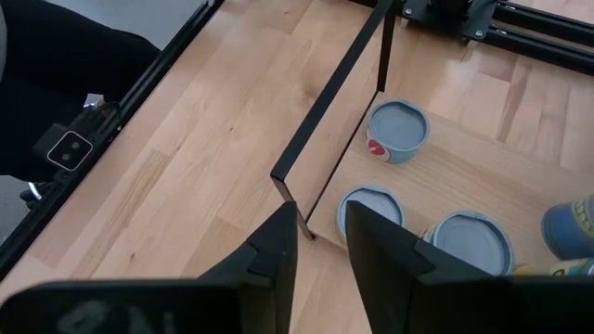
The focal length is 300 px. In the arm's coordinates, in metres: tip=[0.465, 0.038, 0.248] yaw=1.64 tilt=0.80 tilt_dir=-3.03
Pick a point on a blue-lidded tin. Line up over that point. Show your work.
Blue-lidded tin: pixel (568, 223)
Where the gripper would land: (314, 278)
Error right in the picture ≈ 0.238 m
Error up in the picture ≈ 0.043 m
Picture right, in the arm's axes = (cos(yaw), sin(yaw)) = (cos(1.64), sin(1.64)) = (-0.069, 0.998)
Picture up, in the arm's axes = (-sin(yaw), cos(yaw)) = (-0.998, -0.069)
Move = error right * picture right + error up * picture up = 0.238 * (-0.069, 0.998) + 0.043 * (-0.998, -0.069) = (-0.059, 0.235) m
New position = tip + move = (0.465, 0.038) + (-0.059, 0.235) = (0.406, 0.273) m
Distance to move = sqrt((-0.059)^2 + 0.235^2) = 0.242 m
Lined up before moving (within 0.02 m)? 0.242 >= 0.02, so no
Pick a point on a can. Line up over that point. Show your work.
Can: pixel (399, 121)
Where the gripper would land: (314, 278)
Error right in the picture ≈ 0.096 m
Error up in the picture ≈ 0.158 m
Picture right, in the arm's axes = (cos(yaw), sin(yaw)) = (cos(1.64), sin(1.64)) = (-0.069, 0.998)
Picture up, in the arm's axes = (-sin(yaw), cos(yaw)) = (-0.998, -0.069)
Move = error right * picture right + error up * picture up = 0.096 * (-0.069, 0.998) + 0.158 * (-0.998, -0.069) = (-0.164, 0.085) m
New position = tip + move = (0.465, 0.038) + (-0.164, 0.085) = (0.301, 0.123) m
Distance to move = sqrt((-0.164)^2 + 0.085^2) = 0.185 m
Lined up before moving (within 0.02 m)? 0.185 >= 0.02, so no
